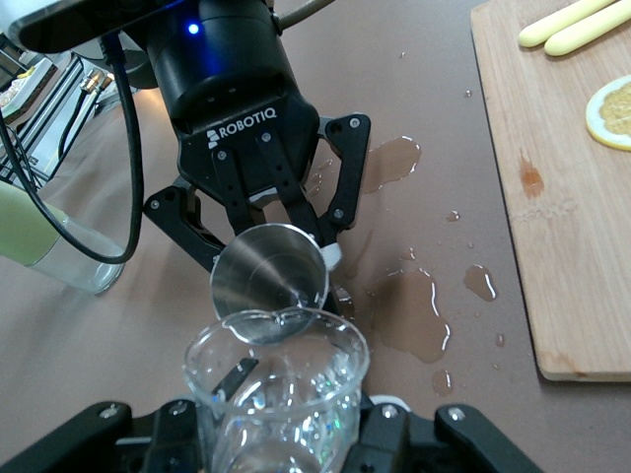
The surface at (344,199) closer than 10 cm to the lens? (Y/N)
N
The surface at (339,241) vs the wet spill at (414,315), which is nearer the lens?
The wet spill at (414,315), I think.
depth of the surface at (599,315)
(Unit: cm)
That's 18.3 cm.
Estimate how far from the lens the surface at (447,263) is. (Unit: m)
Roughly 0.258 m from the viewpoint.
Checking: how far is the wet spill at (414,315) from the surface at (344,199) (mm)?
About 105 mm.
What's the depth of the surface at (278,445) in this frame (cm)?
Approximately 10.4 cm.
